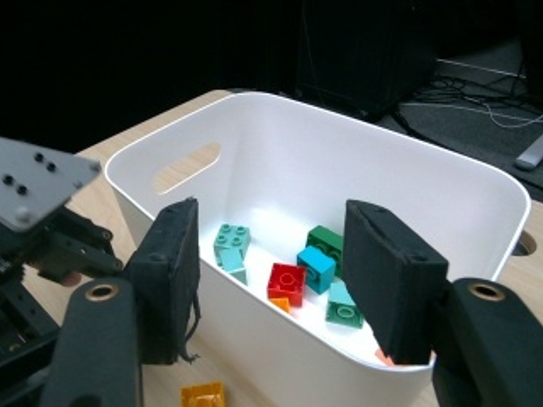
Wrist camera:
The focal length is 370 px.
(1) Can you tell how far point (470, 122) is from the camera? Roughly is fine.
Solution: 1.9 meters
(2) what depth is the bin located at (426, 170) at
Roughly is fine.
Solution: 0.3 meters
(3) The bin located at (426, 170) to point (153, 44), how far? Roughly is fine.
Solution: 1.0 meters
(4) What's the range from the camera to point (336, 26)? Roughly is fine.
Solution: 1.7 meters
